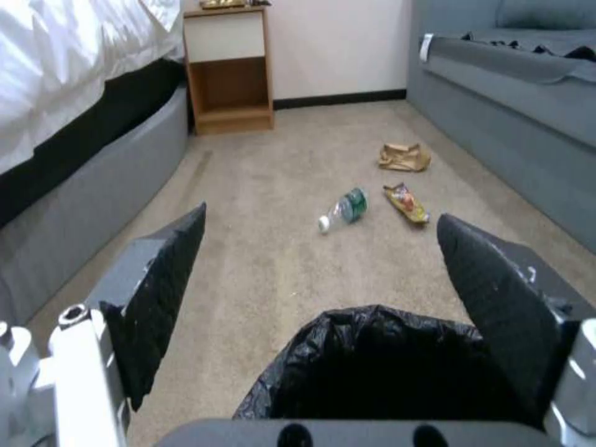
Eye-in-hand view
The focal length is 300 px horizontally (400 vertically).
What distance is the point at (552, 246) from the camera at? Use centimeters. Digits only. Answer: 75.7
How far apart are the point at (258, 60) and the point at (538, 162) in real space, point to point? Use centimeters. Digits only. Answer: 135.7
Let me know whether the point at (54, 36) is farther from the camera than 50 cm. Answer: yes
Which sits in front relative to the camera, the point at (404, 141) or the point at (258, 60)? Answer: point at (404, 141)
How far back from the lens is the point at (538, 162)? Use centimeters. Digits only. Answer: 84.2
